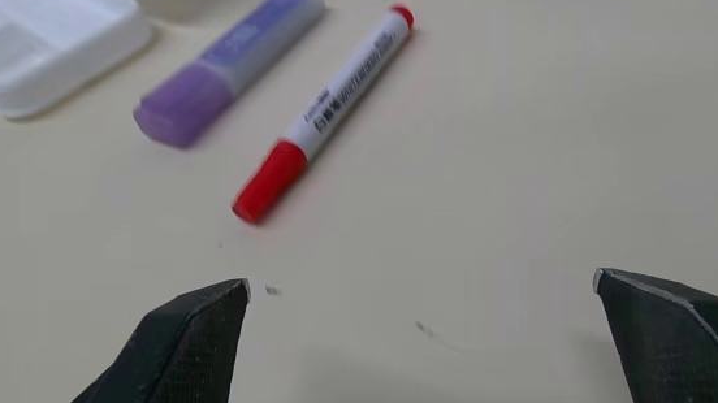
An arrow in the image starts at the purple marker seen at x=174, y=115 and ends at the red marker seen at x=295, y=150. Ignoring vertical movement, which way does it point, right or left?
right
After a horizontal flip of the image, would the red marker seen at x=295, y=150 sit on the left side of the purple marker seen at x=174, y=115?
yes
